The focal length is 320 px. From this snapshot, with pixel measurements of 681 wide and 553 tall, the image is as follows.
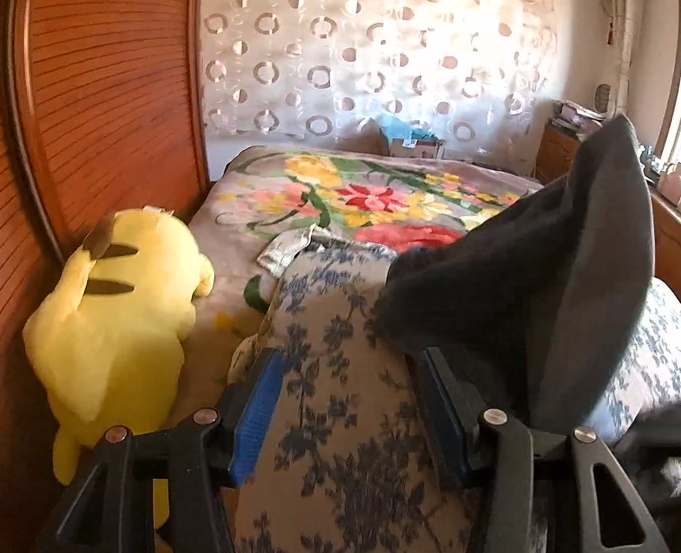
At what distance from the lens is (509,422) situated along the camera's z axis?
2.66 inches

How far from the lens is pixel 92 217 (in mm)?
464

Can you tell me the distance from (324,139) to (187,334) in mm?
1674

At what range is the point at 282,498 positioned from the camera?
0.531ft

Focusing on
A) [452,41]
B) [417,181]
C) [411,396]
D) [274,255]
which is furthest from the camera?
[452,41]

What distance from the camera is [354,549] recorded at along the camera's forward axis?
139mm

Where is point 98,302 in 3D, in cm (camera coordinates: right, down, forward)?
(-33.3, 3.5, 34.4)

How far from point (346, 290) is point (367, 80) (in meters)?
1.761

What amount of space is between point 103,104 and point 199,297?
17.48 inches

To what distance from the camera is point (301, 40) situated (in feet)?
4.693

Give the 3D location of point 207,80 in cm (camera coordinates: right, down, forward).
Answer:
(-79.9, -115.9, 150.8)

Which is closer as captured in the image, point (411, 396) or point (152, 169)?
point (411, 396)

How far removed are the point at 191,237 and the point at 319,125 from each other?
1541mm

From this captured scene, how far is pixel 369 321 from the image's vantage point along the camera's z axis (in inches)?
10.80

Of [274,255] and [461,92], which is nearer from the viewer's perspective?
[274,255]

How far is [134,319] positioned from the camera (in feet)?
1.206

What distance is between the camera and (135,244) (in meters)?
0.403

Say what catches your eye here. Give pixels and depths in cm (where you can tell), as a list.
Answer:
- yellow plush toy (121, 303): 36.4 cm
- bright floral blanket (369, 195): 99.1 cm
- blue-flowered sheet (348, 396): 22.0 cm
- jeans (539, 282)
- wooden sliding doors (100, 86)
